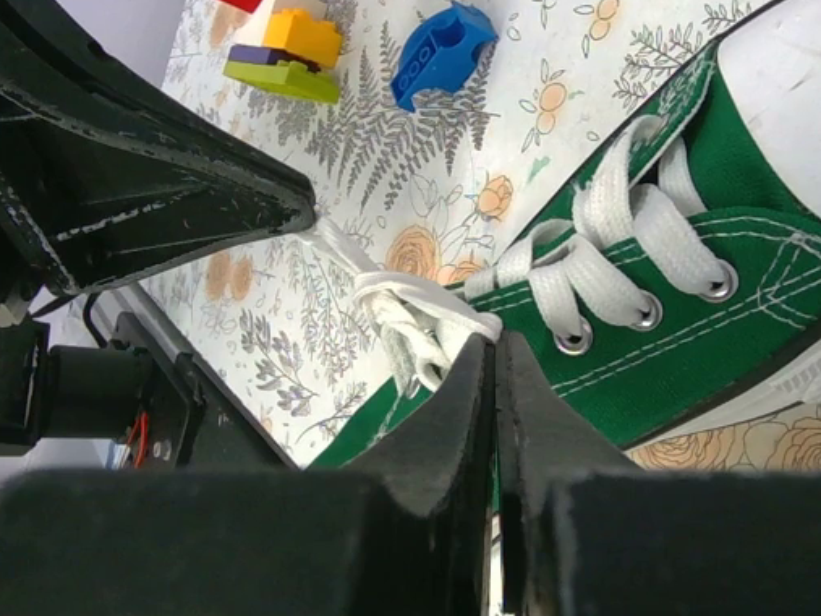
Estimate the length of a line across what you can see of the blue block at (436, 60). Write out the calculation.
Physical size ≈ 5.1 cm
Edge pixels: (402, 106), (475, 9)
Size in pixels = √((475 - 402)² + (106 - 9)²) = 121 px
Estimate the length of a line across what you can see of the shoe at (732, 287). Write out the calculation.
Physical size ≈ 7.6 cm
Edge pixels: (632, 117), (799, 401)
Size in pixels = √((799 - 632)² + (401 - 117)²) = 329 px
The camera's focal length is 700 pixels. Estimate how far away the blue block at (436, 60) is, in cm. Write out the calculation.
Depth = focal length × physical size / size in pixels = 700 × 5.1 / 121 = 29.5 cm
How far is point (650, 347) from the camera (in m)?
0.16
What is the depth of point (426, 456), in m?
0.08
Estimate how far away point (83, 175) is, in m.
0.22
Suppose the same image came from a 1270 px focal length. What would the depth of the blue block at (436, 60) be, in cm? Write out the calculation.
Depth = focal length × physical size / size in pixels = 1270 × 5.1 / 121 = 53.5 cm
